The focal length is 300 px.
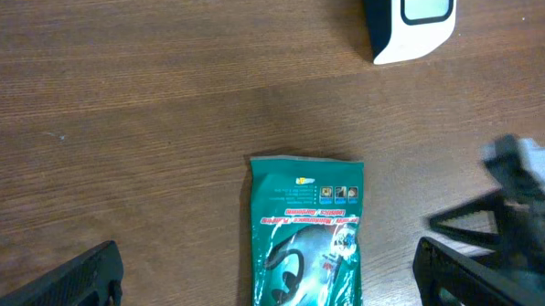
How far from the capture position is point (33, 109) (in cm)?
29.5

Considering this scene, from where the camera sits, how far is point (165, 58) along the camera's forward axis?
33.0cm

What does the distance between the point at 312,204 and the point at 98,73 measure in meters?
0.27

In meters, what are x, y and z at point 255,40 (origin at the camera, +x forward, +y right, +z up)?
(0.356, -0.021, 0.136)

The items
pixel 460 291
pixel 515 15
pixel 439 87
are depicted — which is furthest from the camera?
pixel 515 15

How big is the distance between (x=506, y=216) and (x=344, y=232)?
6.09 inches

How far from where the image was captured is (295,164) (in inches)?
13.59

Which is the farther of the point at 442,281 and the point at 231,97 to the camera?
the point at 231,97

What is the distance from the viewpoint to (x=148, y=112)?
32.2 cm

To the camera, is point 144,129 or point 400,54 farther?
point 400,54

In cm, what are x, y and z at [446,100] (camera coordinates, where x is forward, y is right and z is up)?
(41.8, 24.6, 7.4)

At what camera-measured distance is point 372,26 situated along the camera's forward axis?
378 millimetres

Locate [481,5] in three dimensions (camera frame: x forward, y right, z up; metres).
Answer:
(0.446, 0.316, 0.225)

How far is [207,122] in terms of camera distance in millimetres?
337

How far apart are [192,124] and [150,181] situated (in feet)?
0.25

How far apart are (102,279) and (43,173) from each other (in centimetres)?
27.9

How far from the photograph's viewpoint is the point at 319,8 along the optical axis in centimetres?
37.9

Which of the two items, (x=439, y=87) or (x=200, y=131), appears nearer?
(x=200, y=131)

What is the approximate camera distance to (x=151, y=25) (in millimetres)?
328

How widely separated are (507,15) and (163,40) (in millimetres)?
510

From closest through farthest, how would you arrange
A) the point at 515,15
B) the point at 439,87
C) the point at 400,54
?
the point at 400,54, the point at 439,87, the point at 515,15

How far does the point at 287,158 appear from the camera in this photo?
35.0cm

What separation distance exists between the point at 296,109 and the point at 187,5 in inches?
6.86
